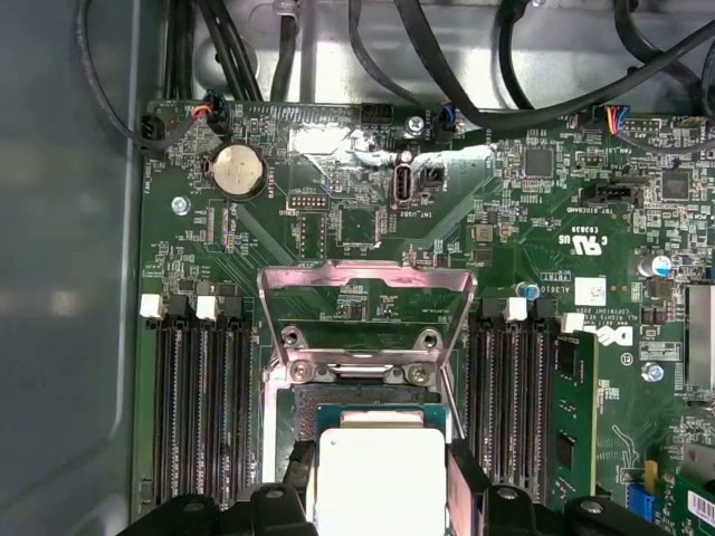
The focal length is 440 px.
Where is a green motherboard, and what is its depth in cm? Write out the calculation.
Position in the image: (564, 220)
Edge pixels: (157, 307), (687, 324)
Span in the image = sqrt((687 - 157)^2 + (324 - 307)^2) = 530 px
True span ≈ 21.4 cm
Distance from the camera = focal length * true span / span in the image = 440 * 21.4 / 530 = 17.8 cm
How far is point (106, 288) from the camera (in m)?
0.162
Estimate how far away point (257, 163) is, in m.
0.176
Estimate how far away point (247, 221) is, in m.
0.181
